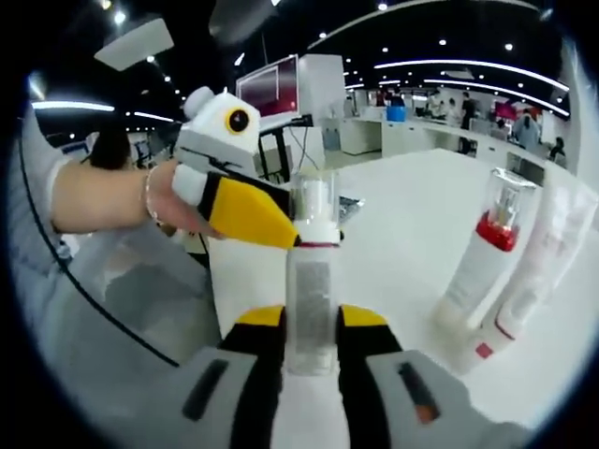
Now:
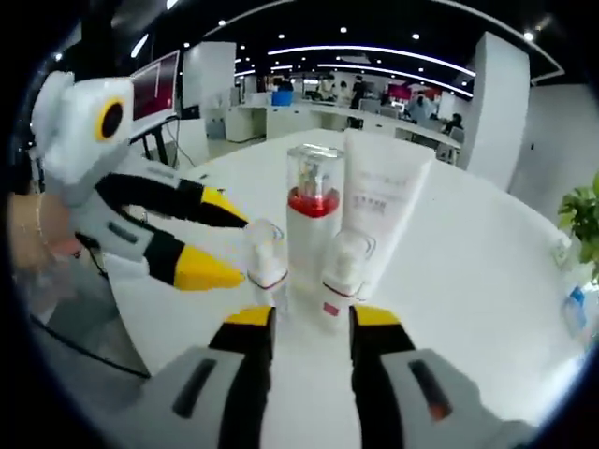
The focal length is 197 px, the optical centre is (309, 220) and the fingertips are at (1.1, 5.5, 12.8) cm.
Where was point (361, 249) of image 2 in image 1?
[540, 289]
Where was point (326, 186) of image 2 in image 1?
[516, 217]
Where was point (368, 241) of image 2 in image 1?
[545, 282]
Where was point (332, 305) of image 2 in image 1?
[489, 346]
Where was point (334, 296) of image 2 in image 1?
[499, 336]
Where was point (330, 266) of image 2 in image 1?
[511, 303]
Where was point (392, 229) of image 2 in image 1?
[560, 271]
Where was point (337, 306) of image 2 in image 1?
[494, 347]
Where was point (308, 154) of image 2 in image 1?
[506, 181]
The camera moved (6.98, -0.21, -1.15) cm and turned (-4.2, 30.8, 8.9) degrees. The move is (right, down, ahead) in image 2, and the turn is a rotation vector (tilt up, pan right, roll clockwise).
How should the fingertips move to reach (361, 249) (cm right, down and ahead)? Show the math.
Same point in image 1: (540, 289)
Lens distortion: too large to triangulate
Estimated depth ~ 13.5 cm
Right of the camera ~ 3.7 cm
Down from the camera ~ 2.1 cm
From the fingertips = (right, down, depth) - fingertips = (3.7, 2.1, 13.5) - (1.1, 5.5, 12.8) = (2.6, -3.4, 0.7) cm
Between the fingers? no
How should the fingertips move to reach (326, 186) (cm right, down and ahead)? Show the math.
Same point in image 1: (516, 217)
Lens distortion: too large to triangulate
Estimated depth ~ 14.9 cm
Right of the camera = (x - centre x) * depth / focal length = (326 - 309) * 14.9 / 197 = 1.3 cm
Down from the camera = (y - centre y) * depth / focal length = (186 - 220) * 14.9 / 197 = -2.6 cm
From the fingertips = (right, down, depth) - fingertips = (1.3, -2.6, 14.9) - (1.1, 5.5, 12.8) = (0.2, -8.1, 2.1) cm
Between the fingers? no
